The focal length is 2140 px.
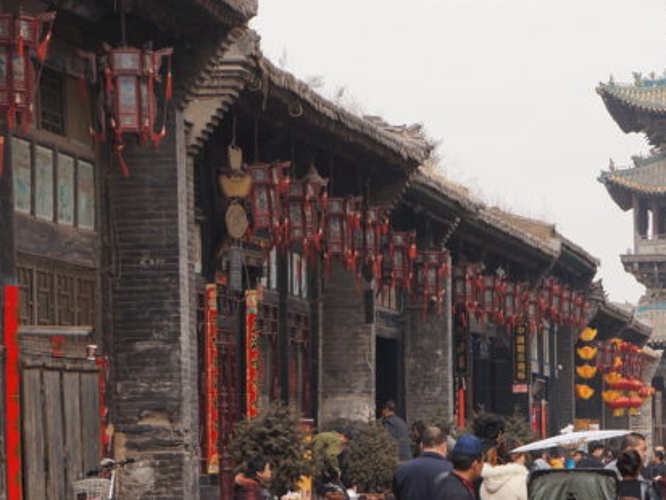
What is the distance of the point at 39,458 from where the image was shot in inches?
662

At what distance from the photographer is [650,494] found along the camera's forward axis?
48.5 ft

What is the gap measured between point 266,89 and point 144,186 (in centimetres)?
188

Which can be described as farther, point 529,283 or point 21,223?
point 529,283

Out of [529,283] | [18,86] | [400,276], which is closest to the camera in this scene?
[18,86]

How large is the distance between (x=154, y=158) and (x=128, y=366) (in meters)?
1.85

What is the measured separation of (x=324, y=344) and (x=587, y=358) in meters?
21.0

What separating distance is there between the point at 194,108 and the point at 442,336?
13.1m

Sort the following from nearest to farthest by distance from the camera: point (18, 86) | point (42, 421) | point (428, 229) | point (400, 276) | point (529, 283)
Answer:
point (18, 86), point (42, 421), point (400, 276), point (428, 229), point (529, 283)

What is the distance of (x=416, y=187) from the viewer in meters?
27.4

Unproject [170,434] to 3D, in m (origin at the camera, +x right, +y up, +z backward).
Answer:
(-1.45, -1.64, -19.02)

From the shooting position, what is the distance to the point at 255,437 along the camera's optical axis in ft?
67.8

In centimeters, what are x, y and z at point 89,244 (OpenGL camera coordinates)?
(-209, 5, -1845)

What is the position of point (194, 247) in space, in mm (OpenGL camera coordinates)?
(-1343, 23, -20783)

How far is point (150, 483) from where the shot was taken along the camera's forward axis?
1905 cm

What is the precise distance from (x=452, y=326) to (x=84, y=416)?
52.7 feet

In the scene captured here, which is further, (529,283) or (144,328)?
(529,283)

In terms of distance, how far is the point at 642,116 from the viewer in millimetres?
64259

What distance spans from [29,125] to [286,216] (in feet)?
23.1

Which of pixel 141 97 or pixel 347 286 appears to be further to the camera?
pixel 347 286

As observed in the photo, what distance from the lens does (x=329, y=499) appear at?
1947cm

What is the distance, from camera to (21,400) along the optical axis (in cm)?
1641

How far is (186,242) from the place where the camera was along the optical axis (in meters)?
19.1
